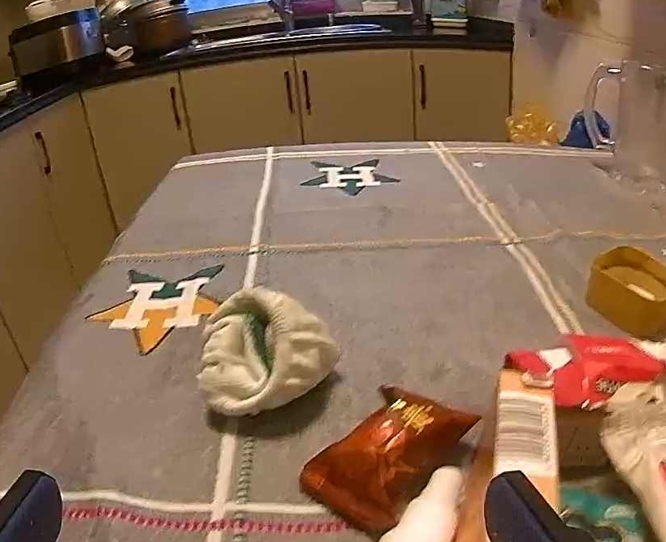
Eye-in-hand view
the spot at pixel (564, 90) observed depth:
114.0 cm
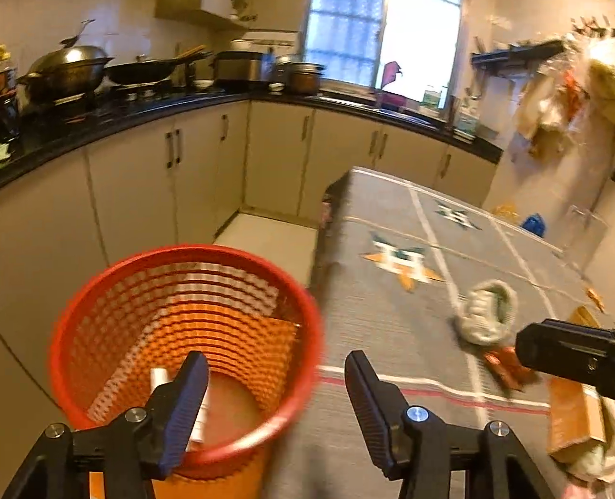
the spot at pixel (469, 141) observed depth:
166.9 cm
